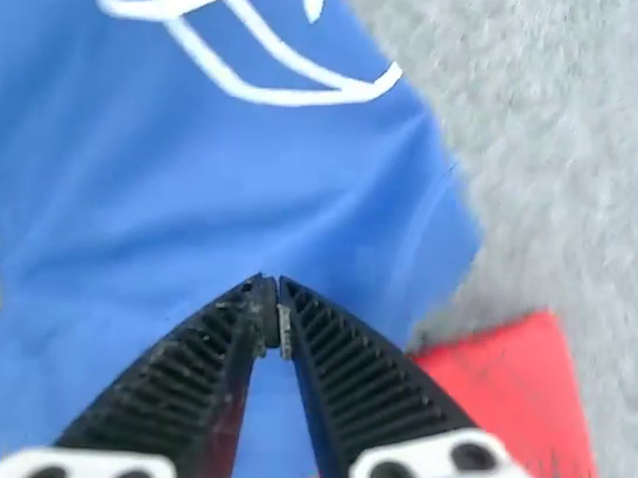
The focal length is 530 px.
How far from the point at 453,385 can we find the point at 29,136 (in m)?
0.18

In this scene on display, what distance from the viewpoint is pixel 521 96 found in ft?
0.72

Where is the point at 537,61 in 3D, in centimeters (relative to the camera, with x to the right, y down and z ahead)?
(9.0, -7.3, 21.8)

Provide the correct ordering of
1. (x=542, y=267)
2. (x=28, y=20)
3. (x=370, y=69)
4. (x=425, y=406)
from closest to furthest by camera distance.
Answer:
(x=425, y=406) → (x=28, y=20) → (x=370, y=69) → (x=542, y=267)

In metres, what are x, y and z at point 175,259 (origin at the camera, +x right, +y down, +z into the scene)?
(-0.055, 0.008, 0.204)

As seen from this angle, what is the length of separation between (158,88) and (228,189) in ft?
0.14

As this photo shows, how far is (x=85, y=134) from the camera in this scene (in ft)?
0.61

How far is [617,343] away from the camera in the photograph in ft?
0.90

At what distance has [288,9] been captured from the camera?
188 millimetres

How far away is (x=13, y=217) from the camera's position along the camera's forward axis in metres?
0.19

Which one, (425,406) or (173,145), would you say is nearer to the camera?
(425,406)

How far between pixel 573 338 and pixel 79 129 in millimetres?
241

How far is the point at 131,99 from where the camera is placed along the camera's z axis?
184 mm

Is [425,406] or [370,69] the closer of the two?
[425,406]

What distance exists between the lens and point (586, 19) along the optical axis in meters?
0.22

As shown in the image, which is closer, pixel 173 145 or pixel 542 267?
pixel 173 145

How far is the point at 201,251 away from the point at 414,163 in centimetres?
9.1

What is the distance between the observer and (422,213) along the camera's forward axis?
0.21 metres

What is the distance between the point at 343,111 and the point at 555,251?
0.12 m

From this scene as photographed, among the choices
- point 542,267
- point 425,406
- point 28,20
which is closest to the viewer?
point 425,406

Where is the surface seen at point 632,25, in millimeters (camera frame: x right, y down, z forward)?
(133, -91, 223)

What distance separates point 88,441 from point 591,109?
9.09 inches

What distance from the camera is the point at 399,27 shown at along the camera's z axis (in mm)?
201
